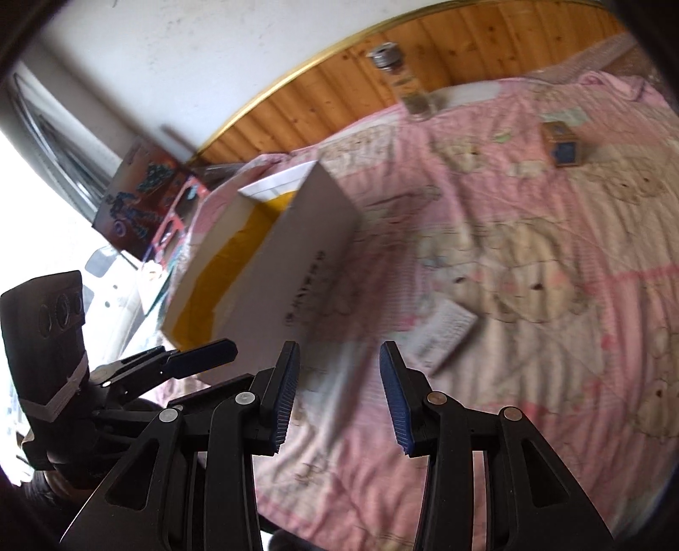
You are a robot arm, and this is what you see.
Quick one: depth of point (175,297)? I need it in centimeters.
Roughly 39.4 centimeters.
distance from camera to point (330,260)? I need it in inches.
The depth is 13.7 inches.
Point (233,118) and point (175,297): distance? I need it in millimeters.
Approximately 624 millimeters.
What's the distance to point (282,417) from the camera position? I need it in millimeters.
Close to 78 millimeters.
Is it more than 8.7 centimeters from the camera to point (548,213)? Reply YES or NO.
YES
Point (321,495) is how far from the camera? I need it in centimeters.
I'd say 20.1 centimeters.
